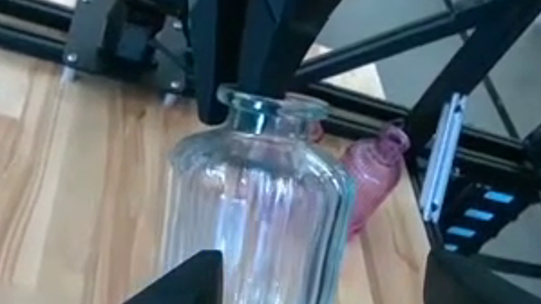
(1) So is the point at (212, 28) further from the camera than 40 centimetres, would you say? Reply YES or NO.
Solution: NO
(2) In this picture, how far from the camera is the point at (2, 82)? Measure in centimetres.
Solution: 56.9 centimetres
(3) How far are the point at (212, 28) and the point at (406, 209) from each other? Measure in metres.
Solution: 0.546 metres
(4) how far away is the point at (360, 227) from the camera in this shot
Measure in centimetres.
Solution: 60.4 centimetres
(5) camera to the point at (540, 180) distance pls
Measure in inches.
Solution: 32.3 inches
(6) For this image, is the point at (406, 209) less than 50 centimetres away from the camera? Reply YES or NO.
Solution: NO
